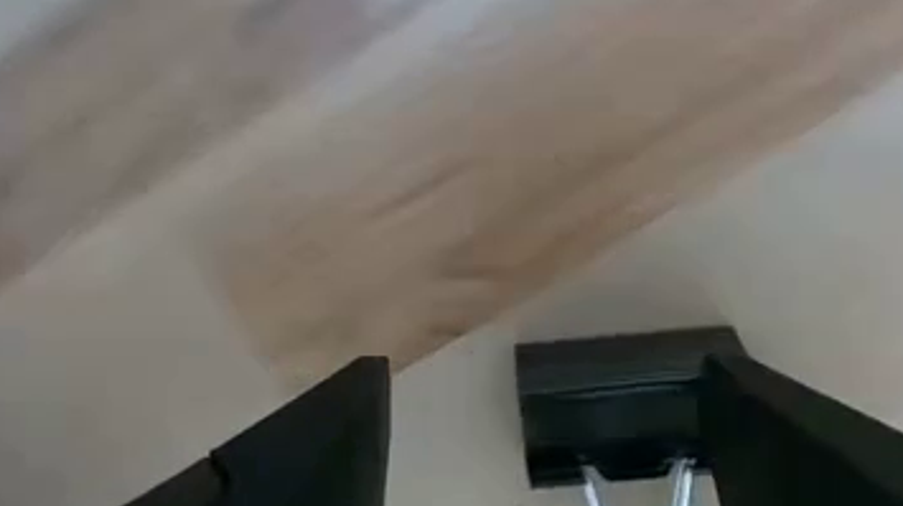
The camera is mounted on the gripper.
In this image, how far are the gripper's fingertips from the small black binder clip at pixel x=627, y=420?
1.0 cm

